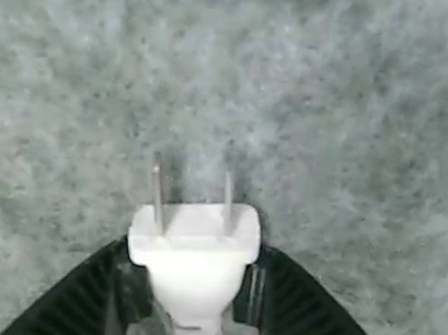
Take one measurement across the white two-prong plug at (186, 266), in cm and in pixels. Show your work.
Physical span ≈ 2.3 cm
Opposite edges: (128, 245), (238, 286)
Apparent span = √((238 − 128)² + (286 − 245)²) = 117 px
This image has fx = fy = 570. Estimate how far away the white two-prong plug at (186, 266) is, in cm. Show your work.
Depth = focal length × physical span / apparent span = 570 × 2.3 / 117 = 11.2 cm
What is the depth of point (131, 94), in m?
0.104
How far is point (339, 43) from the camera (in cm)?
10.3
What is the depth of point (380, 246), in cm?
12.3
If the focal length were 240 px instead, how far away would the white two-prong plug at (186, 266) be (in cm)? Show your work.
Depth = focal length × physical span / apparent span = 240 × 2.3 / 117 = 4.7 cm
